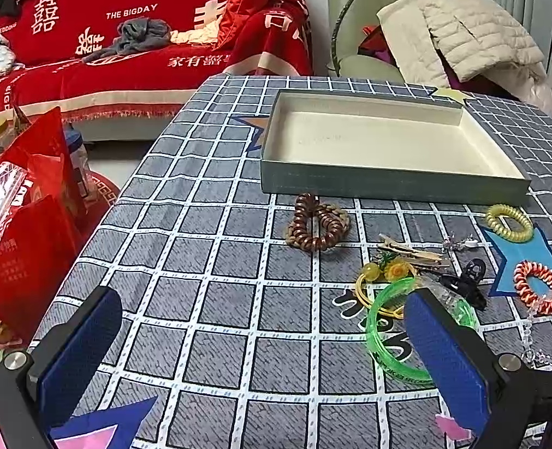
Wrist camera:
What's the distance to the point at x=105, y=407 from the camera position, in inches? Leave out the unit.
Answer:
6.2
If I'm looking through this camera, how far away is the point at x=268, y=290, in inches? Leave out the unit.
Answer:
9.2
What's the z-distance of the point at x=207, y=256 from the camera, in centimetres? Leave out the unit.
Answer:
25.8
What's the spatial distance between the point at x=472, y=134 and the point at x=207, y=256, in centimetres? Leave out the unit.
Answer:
40.2
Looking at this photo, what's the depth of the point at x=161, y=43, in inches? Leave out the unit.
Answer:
49.7
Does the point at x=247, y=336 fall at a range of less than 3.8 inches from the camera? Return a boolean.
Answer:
False
